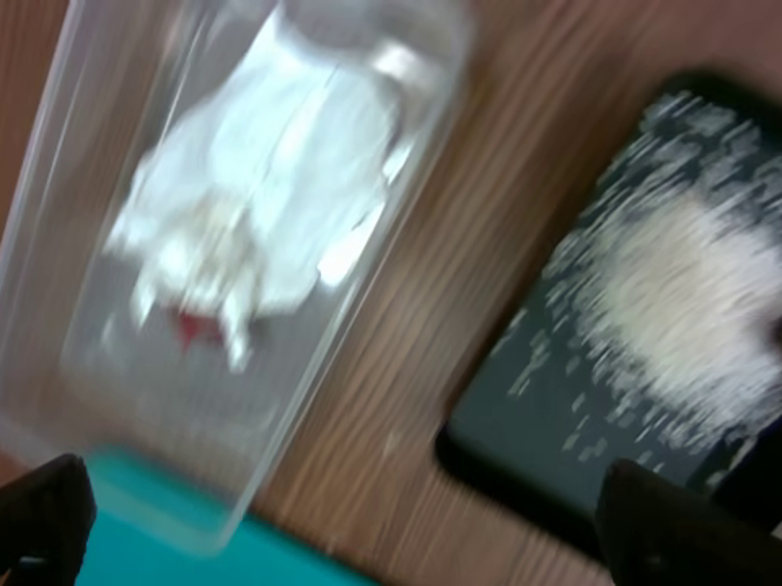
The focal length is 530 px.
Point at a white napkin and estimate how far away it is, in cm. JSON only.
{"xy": [258, 181], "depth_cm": 34.5}
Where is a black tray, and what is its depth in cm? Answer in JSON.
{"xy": [507, 432], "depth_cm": 35.7}
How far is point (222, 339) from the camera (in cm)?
35.5
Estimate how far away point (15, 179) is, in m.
0.406
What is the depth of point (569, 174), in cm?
32.3
